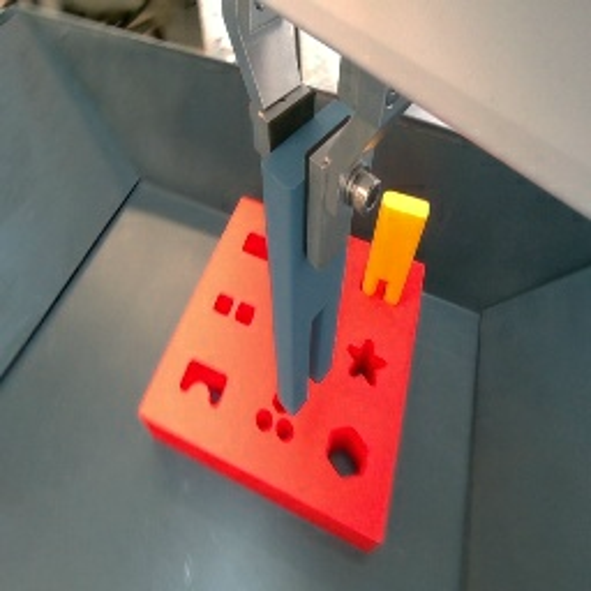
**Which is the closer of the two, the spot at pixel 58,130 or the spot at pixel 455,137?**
spot at pixel 455,137

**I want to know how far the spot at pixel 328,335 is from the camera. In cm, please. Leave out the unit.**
22.5

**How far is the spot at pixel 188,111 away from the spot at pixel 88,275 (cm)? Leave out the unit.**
20.1

